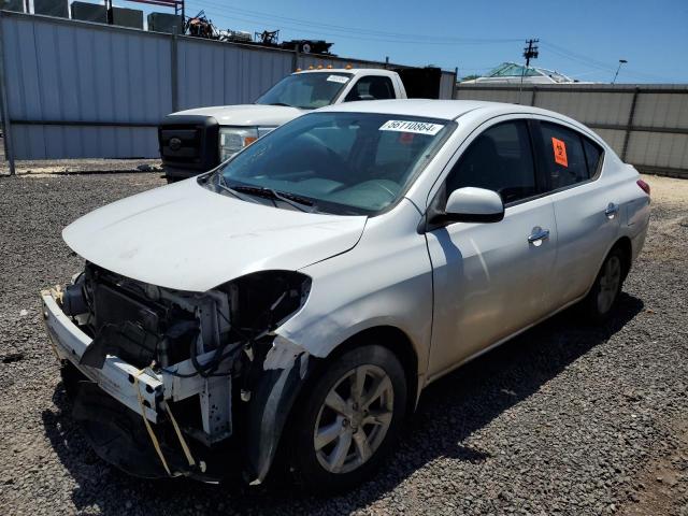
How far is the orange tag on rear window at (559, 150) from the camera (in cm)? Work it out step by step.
Endpoints: (558, 138), (562, 166)
Actual size ≈ 20.0 cm
Size in the image = √((562 - 558)² + (166 - 138)²) = 28 px
Focal length ≈ 560 px
Distance = focal length · actual size / size in the image = 560 · 20.0 / 28 = 400.0 cm
